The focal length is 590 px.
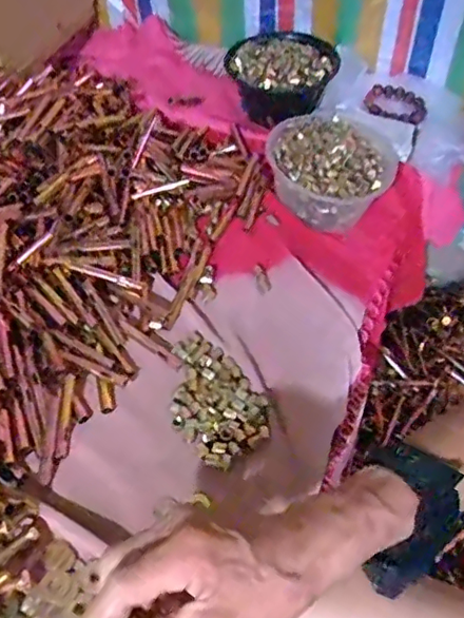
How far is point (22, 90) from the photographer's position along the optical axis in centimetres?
74.6

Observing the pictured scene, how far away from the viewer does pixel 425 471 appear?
381 mm

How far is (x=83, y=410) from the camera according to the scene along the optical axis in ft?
1.937

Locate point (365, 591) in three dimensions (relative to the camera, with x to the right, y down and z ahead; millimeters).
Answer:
(96, 203, 424)

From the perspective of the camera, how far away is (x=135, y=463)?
568 mm

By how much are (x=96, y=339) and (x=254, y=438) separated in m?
0.203

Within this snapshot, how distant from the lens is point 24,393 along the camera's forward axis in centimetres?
58.0

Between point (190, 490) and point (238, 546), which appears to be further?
point (190, 490)

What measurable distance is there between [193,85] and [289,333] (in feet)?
1.670

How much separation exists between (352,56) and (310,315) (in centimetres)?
52.1

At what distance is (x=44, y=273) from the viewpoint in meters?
0.662

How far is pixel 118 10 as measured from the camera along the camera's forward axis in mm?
1050

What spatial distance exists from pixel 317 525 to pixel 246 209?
49.7 centimetres

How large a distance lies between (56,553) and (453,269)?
984mm

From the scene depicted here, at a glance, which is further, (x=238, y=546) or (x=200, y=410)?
(x=200, y=410)

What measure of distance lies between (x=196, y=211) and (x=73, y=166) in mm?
164

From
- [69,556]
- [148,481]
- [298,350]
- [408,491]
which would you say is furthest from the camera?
[298,350]

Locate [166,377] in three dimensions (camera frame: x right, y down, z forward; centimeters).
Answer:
(-6.9, 7.1, 62.1)

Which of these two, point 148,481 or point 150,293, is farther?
point 150,293

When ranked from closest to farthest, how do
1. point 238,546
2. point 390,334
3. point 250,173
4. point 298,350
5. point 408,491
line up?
point 238,546
point 408,491
point 298,350
point 250,173
point 390,334

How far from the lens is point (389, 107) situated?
3.032 feet

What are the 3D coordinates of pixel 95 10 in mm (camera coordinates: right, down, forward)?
(-240, -525, 1056)

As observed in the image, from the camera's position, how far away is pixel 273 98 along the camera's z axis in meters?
0.869
